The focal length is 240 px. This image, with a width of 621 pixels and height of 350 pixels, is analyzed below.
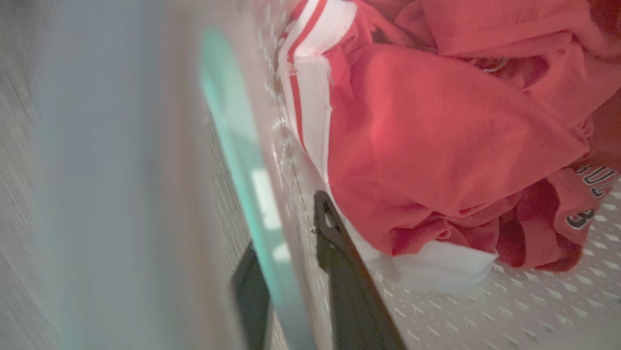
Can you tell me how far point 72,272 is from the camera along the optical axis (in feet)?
0.714

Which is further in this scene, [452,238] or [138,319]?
[138,319]

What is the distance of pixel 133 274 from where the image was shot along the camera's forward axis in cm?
21.3

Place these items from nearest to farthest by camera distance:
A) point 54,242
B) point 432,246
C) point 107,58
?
point 432,246 < point 107,58 < point 54,242

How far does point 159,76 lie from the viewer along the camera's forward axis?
187 mm

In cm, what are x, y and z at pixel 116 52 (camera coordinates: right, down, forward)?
(-15.1, -9.1, 18.1)

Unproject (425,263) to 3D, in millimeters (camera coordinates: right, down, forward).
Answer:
(79, 64, 160)

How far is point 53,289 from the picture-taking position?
0.728ft

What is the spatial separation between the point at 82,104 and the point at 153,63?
0.069 m

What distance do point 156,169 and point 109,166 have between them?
0.131 feet

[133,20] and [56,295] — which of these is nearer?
[133,20]

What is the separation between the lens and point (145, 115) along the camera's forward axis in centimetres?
19.2

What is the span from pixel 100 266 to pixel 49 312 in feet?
0.313

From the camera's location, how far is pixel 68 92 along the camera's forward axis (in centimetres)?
18.4

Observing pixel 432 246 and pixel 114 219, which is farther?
pixel 114 219

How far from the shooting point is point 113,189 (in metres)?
0.201

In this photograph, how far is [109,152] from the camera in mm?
196

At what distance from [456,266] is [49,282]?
1.194 ft

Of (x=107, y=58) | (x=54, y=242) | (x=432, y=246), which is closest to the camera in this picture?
(x=432, y=246)

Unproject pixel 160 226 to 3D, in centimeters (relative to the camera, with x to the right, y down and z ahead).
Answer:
(-12.9, 5.0, 20.5)

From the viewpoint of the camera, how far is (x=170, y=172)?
7.96 inches

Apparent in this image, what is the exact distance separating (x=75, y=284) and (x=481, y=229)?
0.359 meters

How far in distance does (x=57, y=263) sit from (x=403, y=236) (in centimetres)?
31.2
